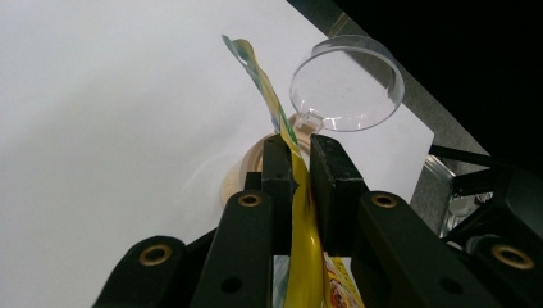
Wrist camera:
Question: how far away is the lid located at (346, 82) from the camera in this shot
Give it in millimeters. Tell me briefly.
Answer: The lid located at (346, 82) lies at roughly 199 millimeters from the camera.

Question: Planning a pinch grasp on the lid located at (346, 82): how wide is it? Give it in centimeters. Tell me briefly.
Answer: The real-world width of the lid located at (346, 82) is close to 7.5 centimeters.

